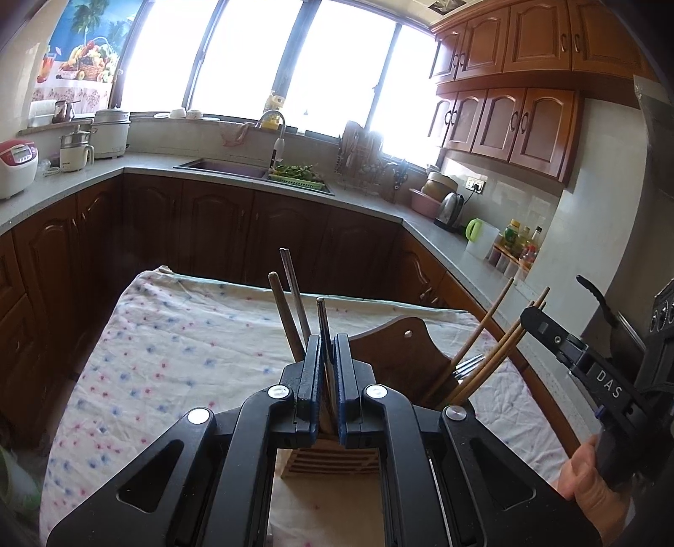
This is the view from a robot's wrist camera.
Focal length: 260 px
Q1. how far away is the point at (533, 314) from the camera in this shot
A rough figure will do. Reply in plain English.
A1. The point at (533, 314) appears at a camera distance of 0.14 metres.

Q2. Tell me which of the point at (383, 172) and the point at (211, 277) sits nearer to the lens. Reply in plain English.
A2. Of the point at (383, 172) and the point at (211, 277), the one in front from the camera's view is the point at (211, 277).

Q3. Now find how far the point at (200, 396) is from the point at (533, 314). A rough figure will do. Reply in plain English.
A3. From the point at (533, 314) to the point at (200, 396) it is 0.34 metres.

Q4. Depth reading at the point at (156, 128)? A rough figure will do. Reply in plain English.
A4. The range from the camera to the point at (156, 128) is 1.26 metres.

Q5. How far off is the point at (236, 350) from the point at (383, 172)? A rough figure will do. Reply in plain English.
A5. The vector from the point at (383, 172) to the point at (236, 350) has a length of 1.42 metres.

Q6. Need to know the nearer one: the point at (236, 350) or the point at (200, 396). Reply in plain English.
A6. Out of the point at (236, 350) and the point at (200, 396), closest to the camera is the point at (200, 396).

